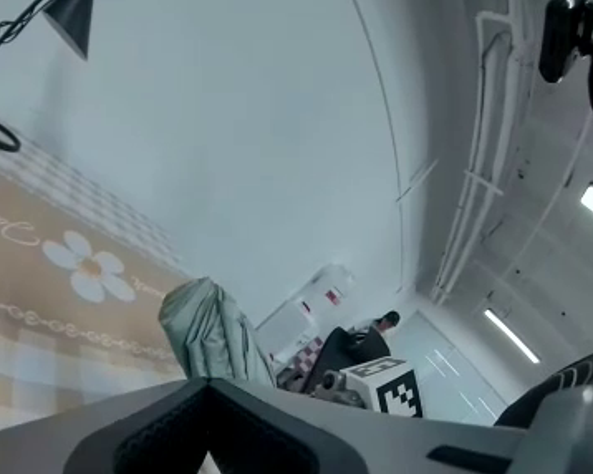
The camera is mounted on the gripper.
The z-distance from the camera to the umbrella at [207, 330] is 17.9 cm.
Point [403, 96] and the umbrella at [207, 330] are 191.6 cm apart.
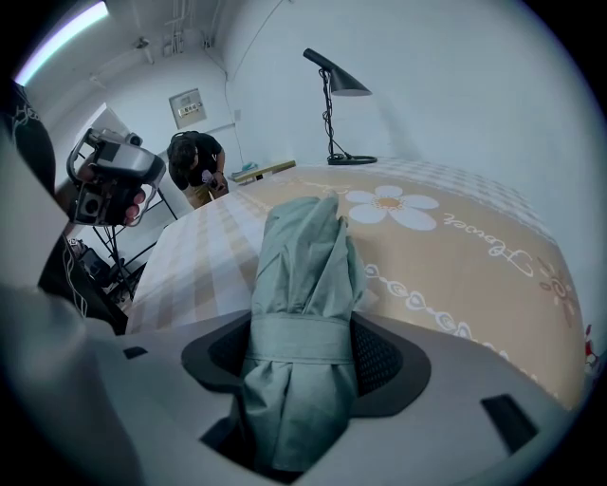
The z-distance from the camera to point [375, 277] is 12.8 cm.
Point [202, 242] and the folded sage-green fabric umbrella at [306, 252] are 28.0 cm apart.
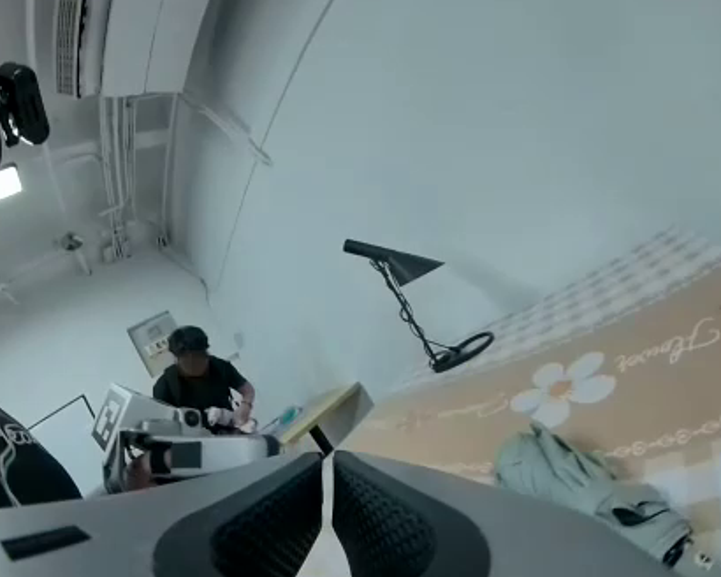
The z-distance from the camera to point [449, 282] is 105.1 cm.
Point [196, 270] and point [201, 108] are 165.3 cm apart.
